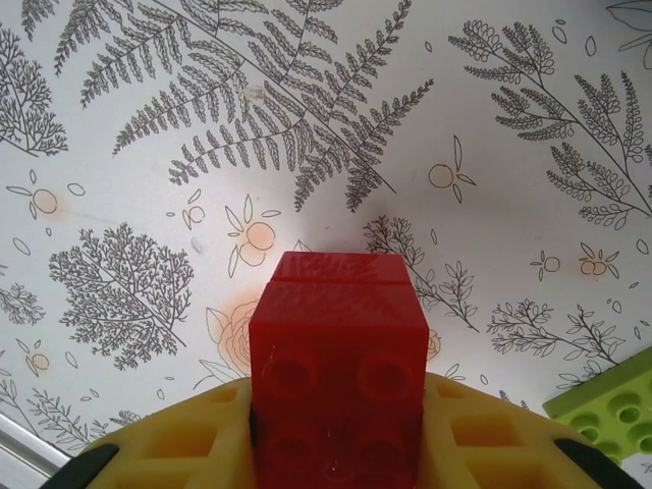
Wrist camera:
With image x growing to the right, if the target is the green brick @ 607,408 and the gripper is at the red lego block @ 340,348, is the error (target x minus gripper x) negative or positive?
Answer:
positive
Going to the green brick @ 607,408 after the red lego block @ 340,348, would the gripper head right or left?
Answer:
right
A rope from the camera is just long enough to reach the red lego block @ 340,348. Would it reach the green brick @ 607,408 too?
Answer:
no
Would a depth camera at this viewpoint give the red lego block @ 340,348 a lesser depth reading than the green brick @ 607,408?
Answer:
yes
